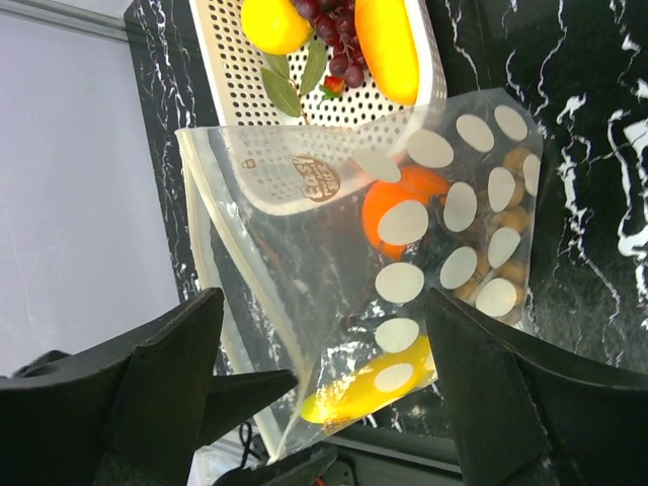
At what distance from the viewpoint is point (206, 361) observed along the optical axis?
12.8cm

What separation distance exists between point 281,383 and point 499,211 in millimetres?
184

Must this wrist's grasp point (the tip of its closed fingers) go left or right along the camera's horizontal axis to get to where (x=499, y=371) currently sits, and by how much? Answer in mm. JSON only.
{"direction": "right", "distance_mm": 40}

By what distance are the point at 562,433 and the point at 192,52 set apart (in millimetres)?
666

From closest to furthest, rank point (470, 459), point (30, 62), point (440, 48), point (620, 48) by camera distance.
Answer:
point (470, 459), point (620, 48), point (440, 48), point (30, 62)

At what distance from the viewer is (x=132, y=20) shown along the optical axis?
0.696m

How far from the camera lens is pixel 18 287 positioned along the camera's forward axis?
23.04 inches

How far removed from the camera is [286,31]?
40.3 centimetres

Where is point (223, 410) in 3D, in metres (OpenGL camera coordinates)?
(-0.054, -0.083, -0.201)

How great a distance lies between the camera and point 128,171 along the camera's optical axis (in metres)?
0.721

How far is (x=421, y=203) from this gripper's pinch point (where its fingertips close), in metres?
0.114

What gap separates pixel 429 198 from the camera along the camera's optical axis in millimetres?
239

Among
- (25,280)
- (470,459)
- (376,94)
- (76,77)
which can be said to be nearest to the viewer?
(470,459)

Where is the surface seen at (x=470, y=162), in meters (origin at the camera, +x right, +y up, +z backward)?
(0.094, 0.056, -0.260)

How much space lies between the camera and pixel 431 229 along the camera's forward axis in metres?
0.240

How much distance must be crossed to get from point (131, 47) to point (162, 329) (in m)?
0.785

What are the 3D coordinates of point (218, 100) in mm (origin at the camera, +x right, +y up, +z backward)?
(-119, 159, -429)

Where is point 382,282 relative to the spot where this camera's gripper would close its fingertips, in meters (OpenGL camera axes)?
(0.033, -0.001, -0.080)

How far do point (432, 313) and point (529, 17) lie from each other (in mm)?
285

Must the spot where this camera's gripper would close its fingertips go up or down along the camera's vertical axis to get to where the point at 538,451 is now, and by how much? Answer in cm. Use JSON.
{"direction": "down", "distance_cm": 1.8}

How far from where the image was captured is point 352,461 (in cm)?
49.1

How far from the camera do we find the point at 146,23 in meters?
0.668

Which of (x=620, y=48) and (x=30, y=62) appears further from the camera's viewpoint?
(x=30, y=62)

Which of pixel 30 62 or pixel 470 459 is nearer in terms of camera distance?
pixel 470 459

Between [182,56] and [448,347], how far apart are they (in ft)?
2.104

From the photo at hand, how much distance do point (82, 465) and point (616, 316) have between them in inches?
13.60

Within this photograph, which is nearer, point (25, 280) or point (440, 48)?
point (440, 48)
